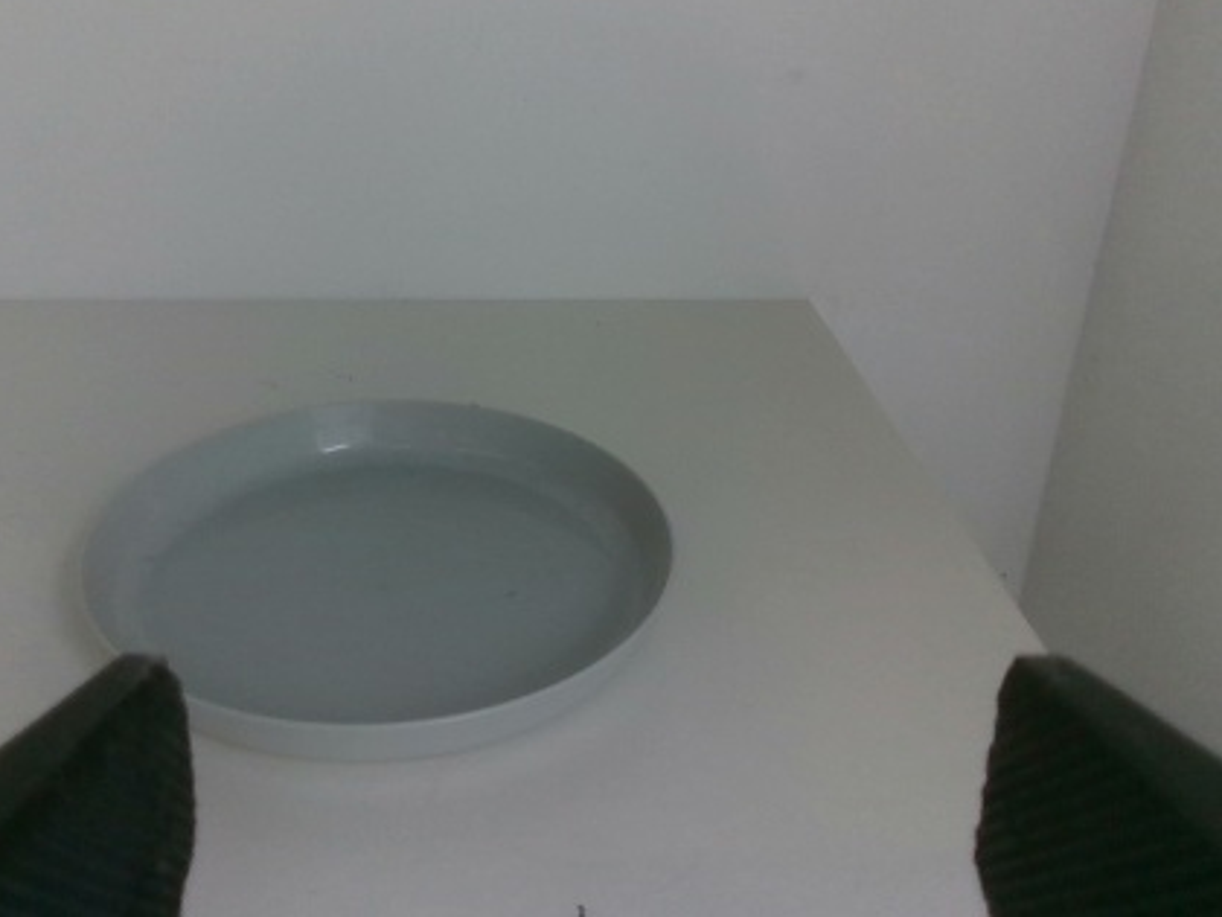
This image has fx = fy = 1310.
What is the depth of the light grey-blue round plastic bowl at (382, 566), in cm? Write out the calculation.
Physical size ≈ 18.2 cm
Edge pixels: (82, 580), (664, 580)
Size in the image = 664 − 82 = 582 px
Depth = focal length × physical size / size in the image = 1310 × 18.2 / 582 = 41.0 cm
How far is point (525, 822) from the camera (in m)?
0.336
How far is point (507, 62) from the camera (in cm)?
59.4
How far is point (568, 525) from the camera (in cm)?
46.0
